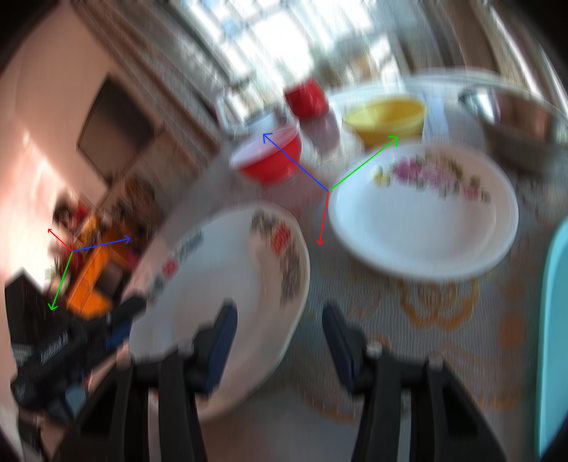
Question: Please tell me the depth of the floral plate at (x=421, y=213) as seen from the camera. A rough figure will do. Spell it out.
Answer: Fifteen centimetres

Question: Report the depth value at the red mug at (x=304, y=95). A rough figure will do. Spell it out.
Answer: Thirty-eight centimetres

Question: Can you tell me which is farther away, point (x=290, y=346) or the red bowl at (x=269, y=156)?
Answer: The red bowl at (x=269, y=156)

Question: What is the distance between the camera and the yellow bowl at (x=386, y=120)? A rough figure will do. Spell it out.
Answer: Twenty-five centimetres

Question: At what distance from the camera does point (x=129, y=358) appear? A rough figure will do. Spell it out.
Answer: Six centimetres

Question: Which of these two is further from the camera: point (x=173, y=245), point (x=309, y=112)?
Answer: Point (x=309, y=112)

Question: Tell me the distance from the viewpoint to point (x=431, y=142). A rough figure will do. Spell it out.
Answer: Fifteen centimetres

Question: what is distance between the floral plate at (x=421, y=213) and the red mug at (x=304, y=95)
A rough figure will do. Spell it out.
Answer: Thirty-eight centimetres

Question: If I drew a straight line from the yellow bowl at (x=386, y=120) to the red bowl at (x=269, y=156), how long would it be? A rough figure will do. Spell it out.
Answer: Eighteen centimetres

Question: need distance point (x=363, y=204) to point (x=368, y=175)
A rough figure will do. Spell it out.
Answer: Three centimetres

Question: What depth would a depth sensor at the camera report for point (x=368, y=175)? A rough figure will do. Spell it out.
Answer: Nineteen centimetres

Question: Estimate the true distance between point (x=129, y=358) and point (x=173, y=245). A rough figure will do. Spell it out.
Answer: Thirty-one centimetres

